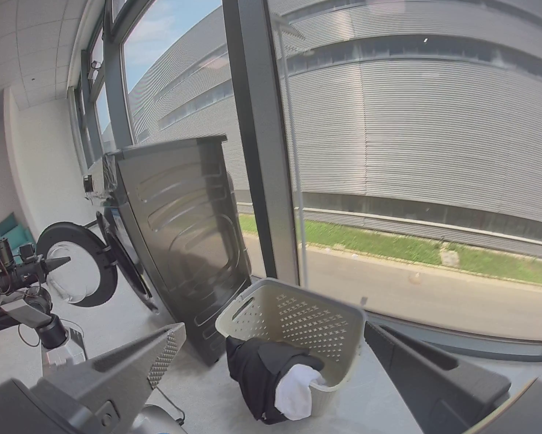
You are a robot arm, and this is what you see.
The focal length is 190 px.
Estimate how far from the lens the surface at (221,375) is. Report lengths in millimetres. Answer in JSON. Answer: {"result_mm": 606}
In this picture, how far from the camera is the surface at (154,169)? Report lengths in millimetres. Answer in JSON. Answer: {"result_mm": 446}
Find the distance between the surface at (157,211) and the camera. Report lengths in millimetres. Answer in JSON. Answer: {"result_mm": 461}
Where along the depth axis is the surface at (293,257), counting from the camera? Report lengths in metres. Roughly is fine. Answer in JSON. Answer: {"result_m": 0.84}
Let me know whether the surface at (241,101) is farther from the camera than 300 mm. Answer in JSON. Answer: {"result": true}
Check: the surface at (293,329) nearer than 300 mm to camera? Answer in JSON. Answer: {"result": false}
